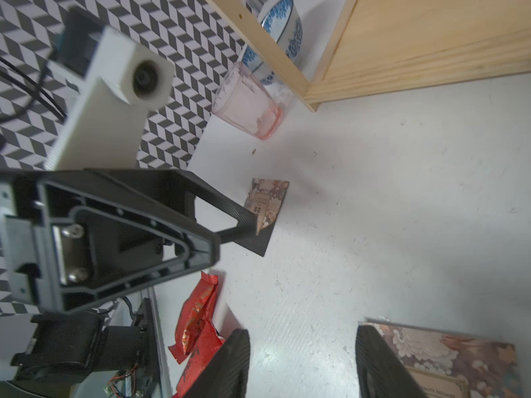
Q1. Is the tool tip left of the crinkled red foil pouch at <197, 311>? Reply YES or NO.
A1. NO

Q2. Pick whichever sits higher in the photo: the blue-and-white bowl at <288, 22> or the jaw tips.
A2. The blue-and-white bowl at <288, 22> is higher in the photo.

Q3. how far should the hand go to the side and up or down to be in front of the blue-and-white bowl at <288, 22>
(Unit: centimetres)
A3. The offset is 0.1 cm to the right and 15.3 cm up.

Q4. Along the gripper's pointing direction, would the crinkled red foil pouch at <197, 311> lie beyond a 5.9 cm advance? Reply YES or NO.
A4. YES

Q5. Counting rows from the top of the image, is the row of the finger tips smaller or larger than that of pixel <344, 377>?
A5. The row number is smaller for the finger tips.

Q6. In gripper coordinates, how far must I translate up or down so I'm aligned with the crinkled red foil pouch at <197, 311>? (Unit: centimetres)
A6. The up/down move of the end effector in its own frame that lines it up with the crinkled red foil pouch at <197, 311> is 12.9 cm down.

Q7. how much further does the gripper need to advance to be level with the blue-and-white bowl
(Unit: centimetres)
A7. The blue-and-white bowl: 27.4 cm.

